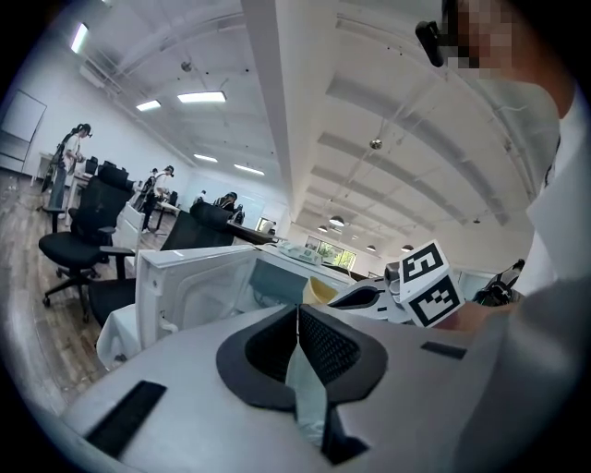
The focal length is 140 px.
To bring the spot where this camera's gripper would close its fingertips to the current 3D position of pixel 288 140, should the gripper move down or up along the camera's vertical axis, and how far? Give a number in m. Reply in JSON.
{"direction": "up", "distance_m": 1.217}

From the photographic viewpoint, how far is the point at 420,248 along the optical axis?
152 mm

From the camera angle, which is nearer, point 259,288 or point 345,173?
point 259,288

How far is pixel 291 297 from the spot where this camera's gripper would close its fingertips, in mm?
524

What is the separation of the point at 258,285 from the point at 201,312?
37.2 cm

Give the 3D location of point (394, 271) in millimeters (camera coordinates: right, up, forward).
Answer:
(137, -50, 170)

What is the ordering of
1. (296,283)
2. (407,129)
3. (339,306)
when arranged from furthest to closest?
(407,129) > (296,283) > (339,306)

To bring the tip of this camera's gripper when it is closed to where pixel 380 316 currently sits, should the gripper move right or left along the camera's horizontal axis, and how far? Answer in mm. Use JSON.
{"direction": "right", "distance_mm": 101}

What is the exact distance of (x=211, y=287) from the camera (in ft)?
0.726

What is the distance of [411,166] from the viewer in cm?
270.2

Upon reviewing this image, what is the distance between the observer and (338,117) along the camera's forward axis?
7.734 feet

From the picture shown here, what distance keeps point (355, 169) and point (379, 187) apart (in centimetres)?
105.4

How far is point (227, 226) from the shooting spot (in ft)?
3.012

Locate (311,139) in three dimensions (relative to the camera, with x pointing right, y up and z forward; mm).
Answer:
(344, 2242, 2843)

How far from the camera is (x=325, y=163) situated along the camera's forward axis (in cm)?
411.0

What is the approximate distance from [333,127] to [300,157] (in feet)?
4.091

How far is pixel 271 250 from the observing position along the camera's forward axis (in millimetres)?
506

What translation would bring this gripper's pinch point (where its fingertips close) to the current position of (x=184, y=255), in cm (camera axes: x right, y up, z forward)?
(-14.5, 3.0, 3.3)

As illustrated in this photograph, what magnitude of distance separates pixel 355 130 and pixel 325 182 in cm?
245.5

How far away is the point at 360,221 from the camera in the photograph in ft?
20.618

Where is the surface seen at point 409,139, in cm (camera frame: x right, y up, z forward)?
(225.2, 194.0, 200.0)

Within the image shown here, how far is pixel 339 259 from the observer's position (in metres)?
6.038

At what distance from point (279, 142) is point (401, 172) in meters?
3.453

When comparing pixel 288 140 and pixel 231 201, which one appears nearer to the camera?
pixel 288 140

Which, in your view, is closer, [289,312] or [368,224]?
[289,312]

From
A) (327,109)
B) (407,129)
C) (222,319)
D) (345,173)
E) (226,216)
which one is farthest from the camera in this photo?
(345,173)

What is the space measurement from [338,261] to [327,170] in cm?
385.8
